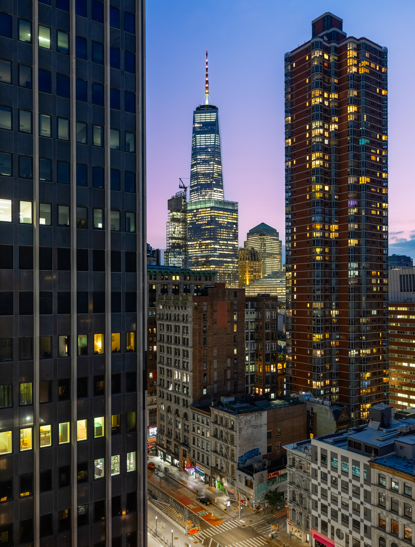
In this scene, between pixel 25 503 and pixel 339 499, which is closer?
pixel 25 503

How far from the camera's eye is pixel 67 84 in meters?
42.1

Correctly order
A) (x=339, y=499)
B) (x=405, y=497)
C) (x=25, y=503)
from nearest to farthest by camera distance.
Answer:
(x=25, y=503) < (x=405, y=497) < (x=339, y=499)

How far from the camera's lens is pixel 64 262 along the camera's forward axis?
41500 mm

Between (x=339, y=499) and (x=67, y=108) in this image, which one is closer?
(x=67, y=108)

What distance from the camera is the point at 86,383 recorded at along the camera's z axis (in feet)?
139

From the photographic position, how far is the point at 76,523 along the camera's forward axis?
40438 mm

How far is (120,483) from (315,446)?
134ft

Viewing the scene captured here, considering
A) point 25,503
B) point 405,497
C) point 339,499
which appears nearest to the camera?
point 25,503

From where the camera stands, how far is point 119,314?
1741 inches

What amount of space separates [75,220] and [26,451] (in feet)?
74.1

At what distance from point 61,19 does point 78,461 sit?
4431 centimetres

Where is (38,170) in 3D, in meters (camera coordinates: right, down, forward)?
(-16.51, -10.07, 40.38)

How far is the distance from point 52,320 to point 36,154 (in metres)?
16.3

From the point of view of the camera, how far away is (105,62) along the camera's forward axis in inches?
1737

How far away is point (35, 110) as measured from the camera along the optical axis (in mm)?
40312

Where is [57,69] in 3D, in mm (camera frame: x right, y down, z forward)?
(-15074, -20434, 41594)

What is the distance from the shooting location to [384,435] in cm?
6656

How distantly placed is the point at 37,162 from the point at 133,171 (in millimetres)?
10039

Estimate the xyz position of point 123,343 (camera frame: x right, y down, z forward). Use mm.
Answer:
(-8997, 7491, 44469)

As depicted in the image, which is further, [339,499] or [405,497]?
[339,499]

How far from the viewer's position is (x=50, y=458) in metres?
40.0

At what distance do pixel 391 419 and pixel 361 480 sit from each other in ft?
52.9
